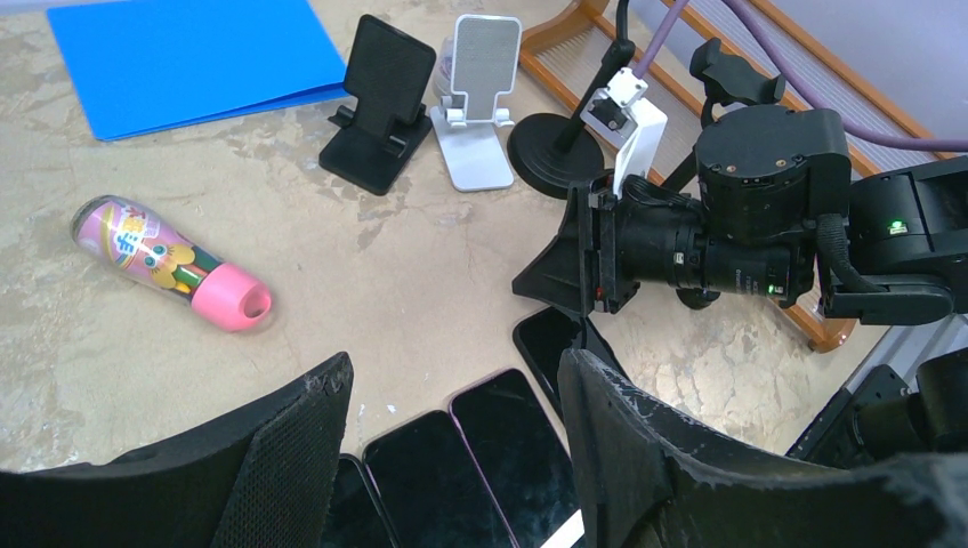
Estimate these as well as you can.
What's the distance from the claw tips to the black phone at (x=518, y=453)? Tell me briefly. 253 millimeters, roughly.
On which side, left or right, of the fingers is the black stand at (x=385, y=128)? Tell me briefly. Left, no doubt.
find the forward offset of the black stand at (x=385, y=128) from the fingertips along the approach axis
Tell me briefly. Looks like 307 millimeters.
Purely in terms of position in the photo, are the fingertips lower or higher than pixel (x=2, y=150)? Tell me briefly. The fingertips are lower in the photo.
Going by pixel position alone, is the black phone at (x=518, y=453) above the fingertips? No.
